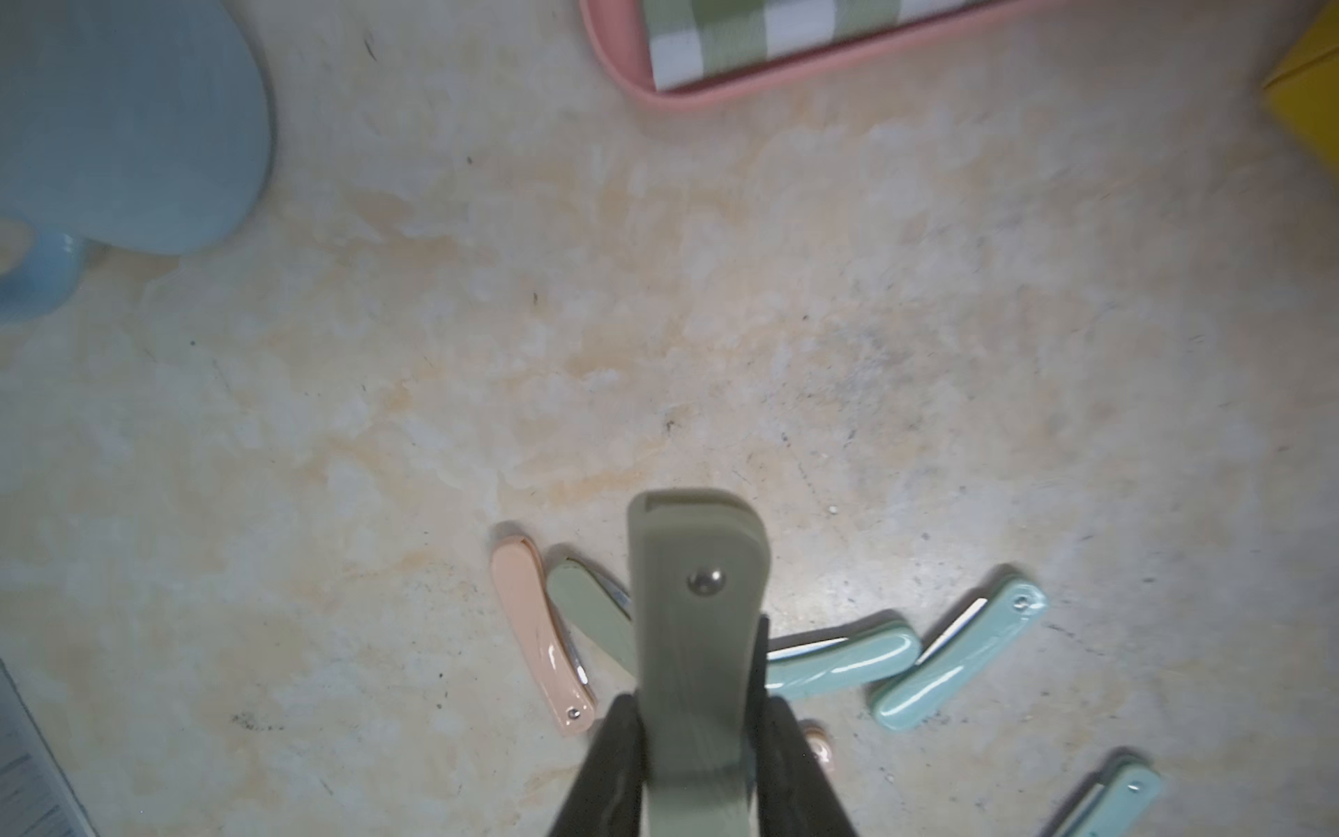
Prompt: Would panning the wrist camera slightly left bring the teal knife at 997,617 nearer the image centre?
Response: no

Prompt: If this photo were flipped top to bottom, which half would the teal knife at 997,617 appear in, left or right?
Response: right

